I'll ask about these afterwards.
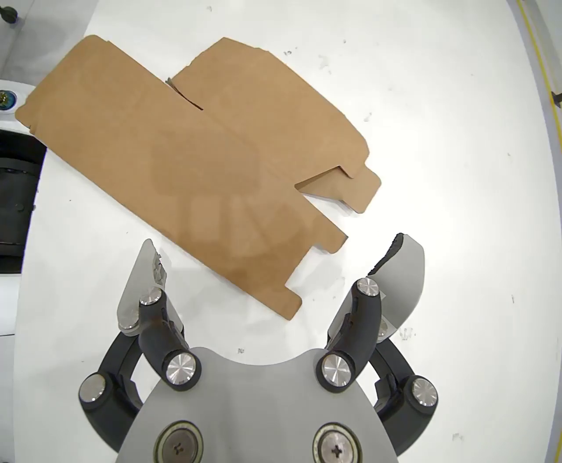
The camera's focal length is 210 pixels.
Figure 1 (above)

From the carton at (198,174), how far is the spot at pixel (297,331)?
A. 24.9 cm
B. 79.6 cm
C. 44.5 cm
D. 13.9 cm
D.
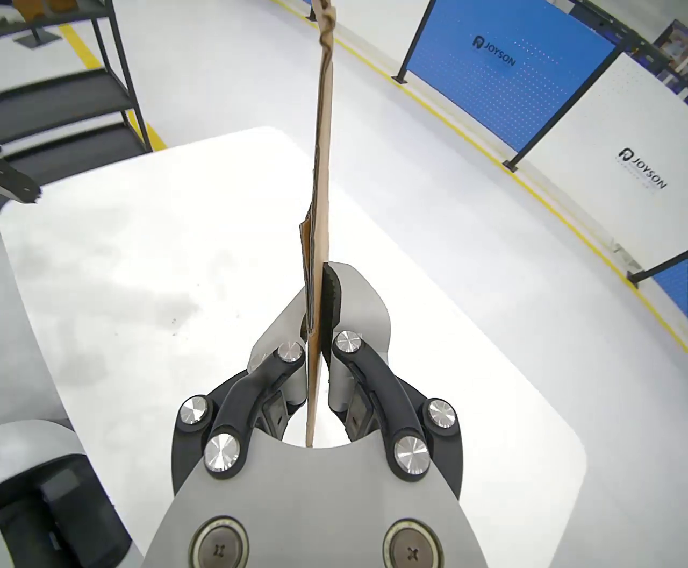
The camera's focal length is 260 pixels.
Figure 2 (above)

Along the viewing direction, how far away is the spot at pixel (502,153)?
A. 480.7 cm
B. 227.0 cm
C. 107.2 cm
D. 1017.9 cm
B.
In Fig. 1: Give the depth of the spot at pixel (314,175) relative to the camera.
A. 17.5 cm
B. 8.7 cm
A.
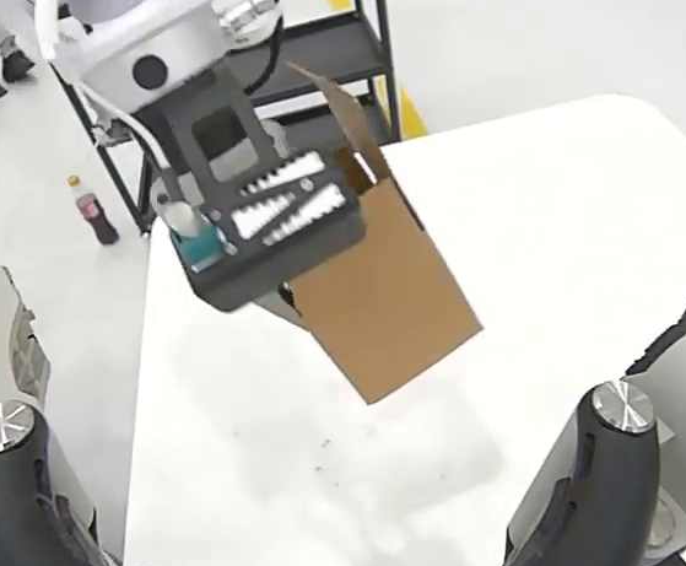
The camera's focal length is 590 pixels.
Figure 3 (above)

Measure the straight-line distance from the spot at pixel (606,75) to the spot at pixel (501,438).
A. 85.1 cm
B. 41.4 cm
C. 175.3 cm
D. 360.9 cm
C.
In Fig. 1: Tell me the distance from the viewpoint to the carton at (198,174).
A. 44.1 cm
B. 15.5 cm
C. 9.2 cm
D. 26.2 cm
B.
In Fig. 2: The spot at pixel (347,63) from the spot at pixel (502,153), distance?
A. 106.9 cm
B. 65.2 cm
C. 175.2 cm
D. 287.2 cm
C.
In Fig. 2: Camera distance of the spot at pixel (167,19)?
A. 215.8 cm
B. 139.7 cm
A.
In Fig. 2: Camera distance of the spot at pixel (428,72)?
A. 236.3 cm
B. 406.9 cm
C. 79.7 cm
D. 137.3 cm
A.
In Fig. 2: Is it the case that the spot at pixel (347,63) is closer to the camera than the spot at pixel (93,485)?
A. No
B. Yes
A.
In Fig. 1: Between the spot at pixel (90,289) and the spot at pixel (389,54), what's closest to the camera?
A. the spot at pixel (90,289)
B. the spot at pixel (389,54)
A.
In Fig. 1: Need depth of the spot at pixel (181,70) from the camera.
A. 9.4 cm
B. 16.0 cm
B.
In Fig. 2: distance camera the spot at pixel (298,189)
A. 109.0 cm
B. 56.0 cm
B.
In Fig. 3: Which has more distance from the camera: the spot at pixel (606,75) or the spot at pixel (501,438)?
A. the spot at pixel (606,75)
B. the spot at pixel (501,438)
A.
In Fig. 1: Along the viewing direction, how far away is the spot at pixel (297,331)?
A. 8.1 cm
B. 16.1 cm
B.
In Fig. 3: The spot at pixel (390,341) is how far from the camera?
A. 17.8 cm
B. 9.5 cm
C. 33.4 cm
C.
